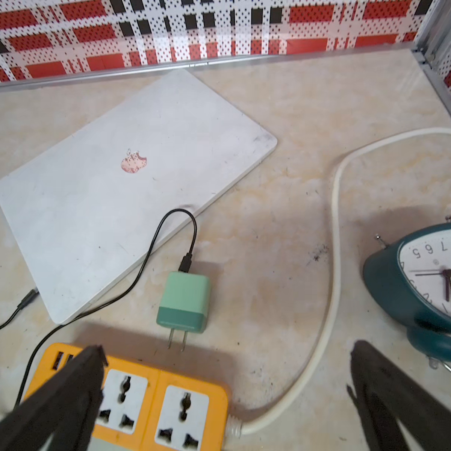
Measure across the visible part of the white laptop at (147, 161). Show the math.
Physical size ≈ 30.7 cm
Edges: (24, 259), (226, 100)
Size in the image = √((226 - 24)² + (259 - 100)²) = 257 px
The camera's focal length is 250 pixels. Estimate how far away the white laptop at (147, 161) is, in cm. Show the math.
Distance from the camera = focal length · physical size / size in the image = 250 · 30.7 / 257 = 29.9 cm
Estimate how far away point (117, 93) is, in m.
0.404
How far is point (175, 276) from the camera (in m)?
0.240
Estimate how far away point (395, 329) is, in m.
0.227
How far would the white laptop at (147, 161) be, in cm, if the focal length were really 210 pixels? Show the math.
Distance from the camera = focal length · physical size / size in the image = 210 · 30.7 / 257 = 25.1 cm
